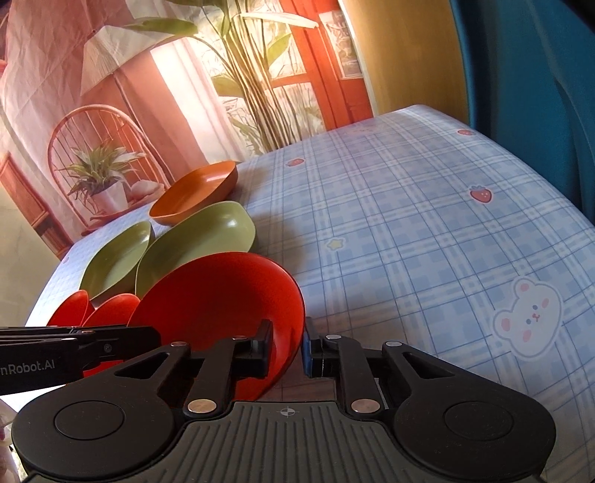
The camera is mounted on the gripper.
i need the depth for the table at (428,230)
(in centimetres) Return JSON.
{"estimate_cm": 22.1}
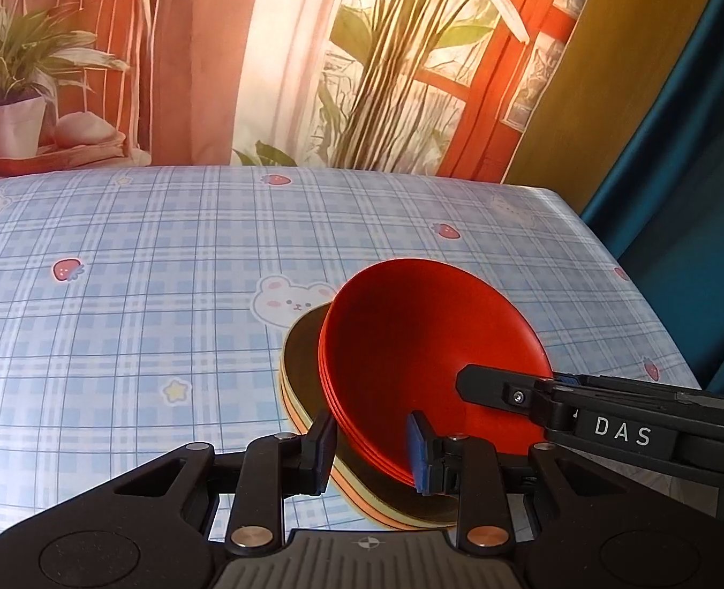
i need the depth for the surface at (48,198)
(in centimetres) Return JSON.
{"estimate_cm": 29.9}
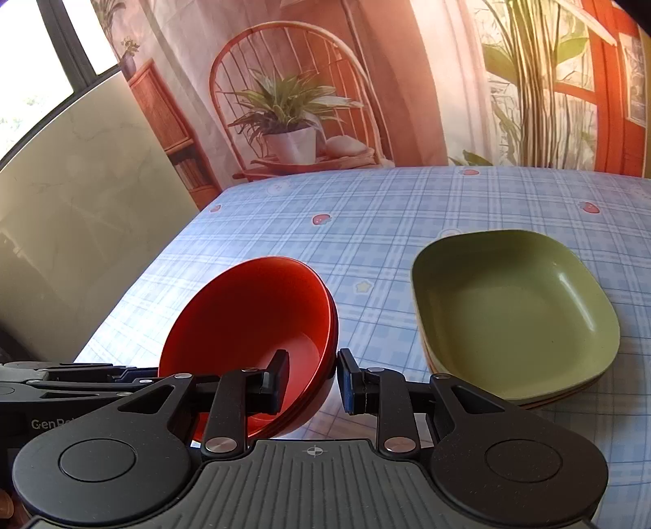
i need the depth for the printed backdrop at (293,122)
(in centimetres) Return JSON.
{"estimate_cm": 57.7}
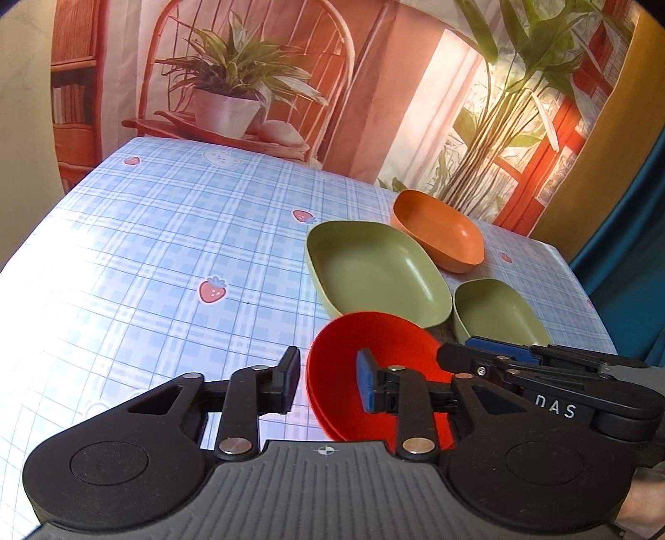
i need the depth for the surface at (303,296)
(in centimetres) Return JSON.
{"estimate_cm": 29.1}
